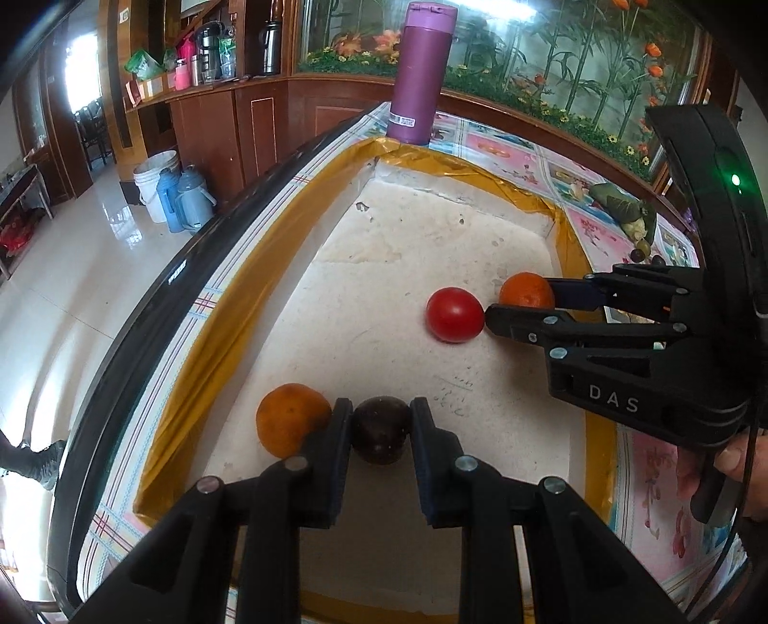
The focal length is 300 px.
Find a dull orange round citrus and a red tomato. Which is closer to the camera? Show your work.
Dull orange round citrus: at (292, 410), depth ≈ 10.3 cm
Red tomato: at (454, 315), depth ≈ 14.7 cm
Comparison: 10.3 < 14.7
Closer to the camera: dull orange round citrus
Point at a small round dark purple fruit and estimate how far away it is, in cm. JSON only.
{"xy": [379, 419], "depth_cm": 10.8}
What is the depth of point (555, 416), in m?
0.14
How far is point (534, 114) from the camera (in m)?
0.84
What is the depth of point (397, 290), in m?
0.18
